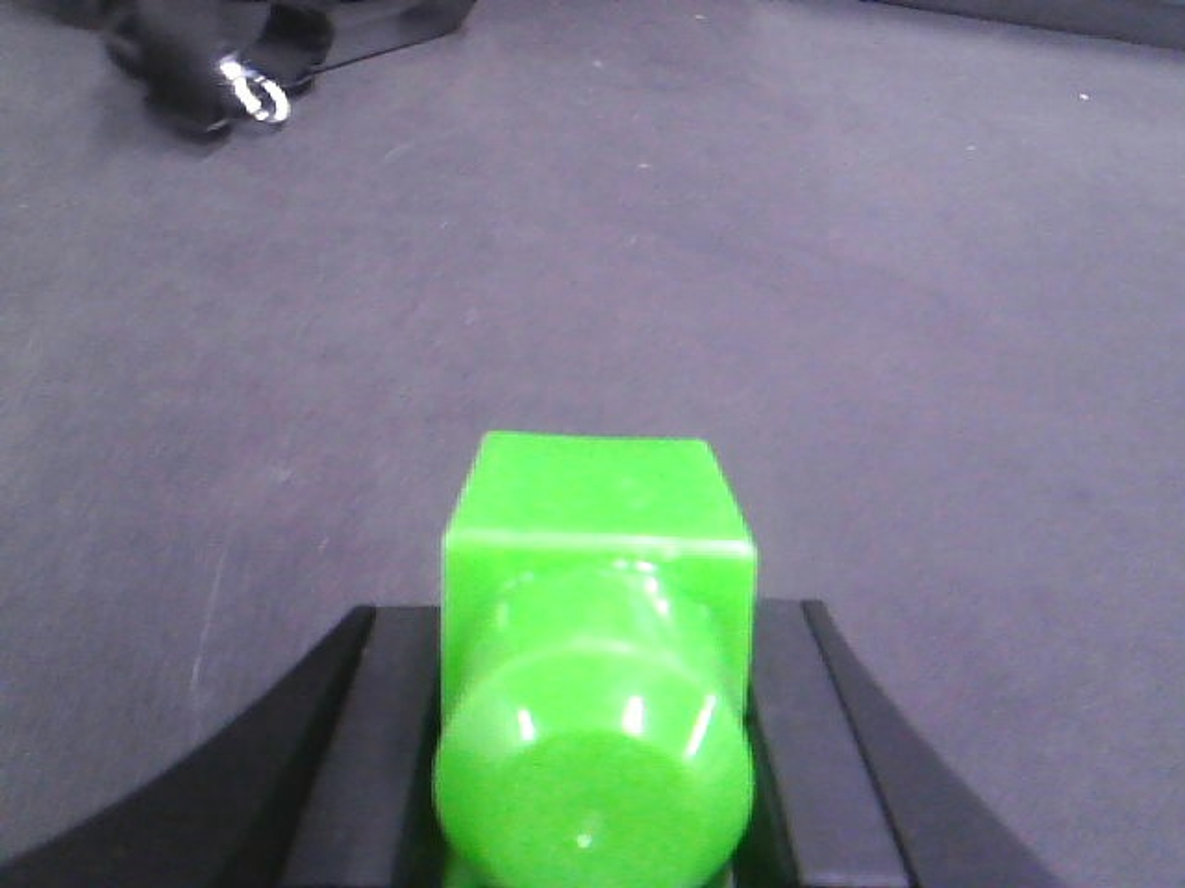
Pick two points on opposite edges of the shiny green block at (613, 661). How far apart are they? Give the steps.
Physical size ≈ 3.1 cm
Edge pixels: (443, 659), (747, 664)
Size in pixels = √((747 - 443)² + (664 - 659)²) = 304 px
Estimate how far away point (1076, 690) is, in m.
0.363
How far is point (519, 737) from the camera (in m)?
0.081
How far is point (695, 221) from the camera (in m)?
0.541
